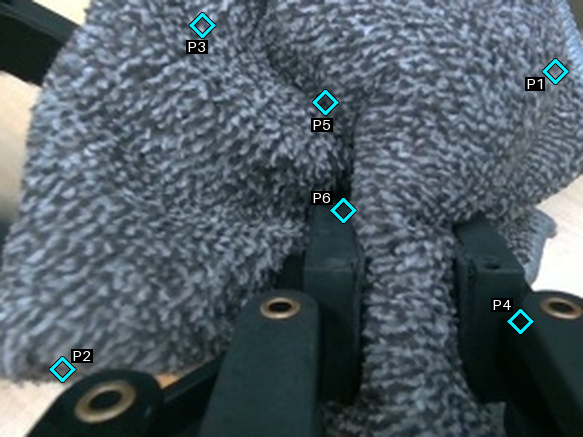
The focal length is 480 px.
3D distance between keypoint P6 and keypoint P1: 4.8 centimeters.
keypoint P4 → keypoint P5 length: 4.9 centimeters.
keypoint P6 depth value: 8.9 centimeters.
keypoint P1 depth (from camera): 8.4 centimeters.
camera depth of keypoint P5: 8.7 centimeters.
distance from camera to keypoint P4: 6.6 centimeters.
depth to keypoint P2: 8.2 centimeters.
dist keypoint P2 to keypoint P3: 6.3 centimeters.
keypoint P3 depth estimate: 8.9 centimeters.
